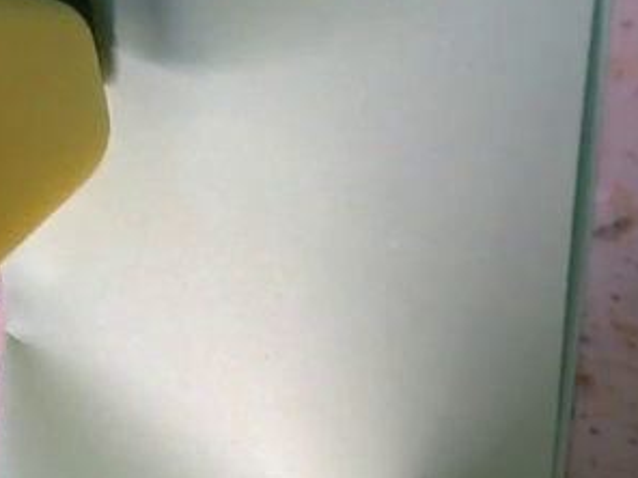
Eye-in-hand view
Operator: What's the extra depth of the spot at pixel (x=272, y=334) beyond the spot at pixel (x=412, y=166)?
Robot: Roughly 2.1 centimeters
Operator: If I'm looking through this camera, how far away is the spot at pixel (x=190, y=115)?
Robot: Roughly 9.0 centimeters
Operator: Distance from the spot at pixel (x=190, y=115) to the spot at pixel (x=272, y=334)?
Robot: Roughly 2.5 centimeters
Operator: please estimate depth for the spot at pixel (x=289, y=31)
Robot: Roughly 7.6 centimeters
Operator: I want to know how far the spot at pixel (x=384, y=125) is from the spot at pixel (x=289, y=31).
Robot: Roughly 1.2 centimeters
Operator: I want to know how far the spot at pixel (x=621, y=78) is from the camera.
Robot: Roughly 5.6 centimeters
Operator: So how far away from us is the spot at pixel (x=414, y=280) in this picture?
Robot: Roughly 7.5 centimeters
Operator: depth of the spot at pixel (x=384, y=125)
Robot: Roughly 7.2 centimeters
